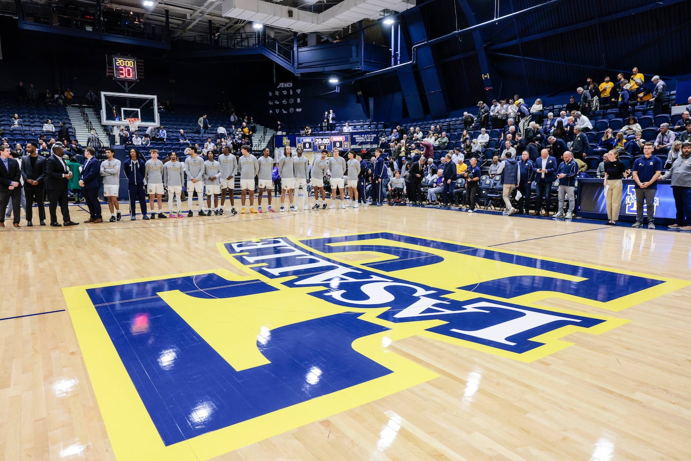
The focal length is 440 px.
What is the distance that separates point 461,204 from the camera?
12.9 meters

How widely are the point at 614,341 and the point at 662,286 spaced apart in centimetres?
195

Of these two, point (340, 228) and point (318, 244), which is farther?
point (340, 228)

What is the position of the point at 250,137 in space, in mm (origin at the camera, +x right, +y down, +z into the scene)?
(-4957, -4867, 22781)

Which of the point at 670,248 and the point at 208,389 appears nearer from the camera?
the point at 208,389

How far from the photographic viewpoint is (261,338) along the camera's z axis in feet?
10.2

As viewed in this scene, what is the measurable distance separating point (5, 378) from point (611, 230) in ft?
29.1

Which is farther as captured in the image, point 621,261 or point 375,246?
point 375,246

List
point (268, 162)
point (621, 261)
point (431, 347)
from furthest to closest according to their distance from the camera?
point (268, 162) → point (621, 261) → point (431, 347)

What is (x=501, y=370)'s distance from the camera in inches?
102

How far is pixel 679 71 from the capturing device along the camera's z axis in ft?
44.9

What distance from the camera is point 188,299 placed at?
402 cm

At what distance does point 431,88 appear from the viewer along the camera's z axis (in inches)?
814

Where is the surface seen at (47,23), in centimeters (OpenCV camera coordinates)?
(-1442, -999, 2114)

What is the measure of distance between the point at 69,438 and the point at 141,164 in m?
8.71

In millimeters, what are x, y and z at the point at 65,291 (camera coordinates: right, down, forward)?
(-2754, 597, 4293)

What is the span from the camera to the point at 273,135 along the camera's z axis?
23.5 metres

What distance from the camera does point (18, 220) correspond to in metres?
8.37

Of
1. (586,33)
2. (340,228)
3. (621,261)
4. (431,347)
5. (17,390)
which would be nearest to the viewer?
(17,390)

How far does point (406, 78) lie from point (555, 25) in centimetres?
707

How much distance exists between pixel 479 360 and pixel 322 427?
1187mm

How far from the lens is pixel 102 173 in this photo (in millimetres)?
8797

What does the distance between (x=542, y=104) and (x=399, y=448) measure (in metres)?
15.4
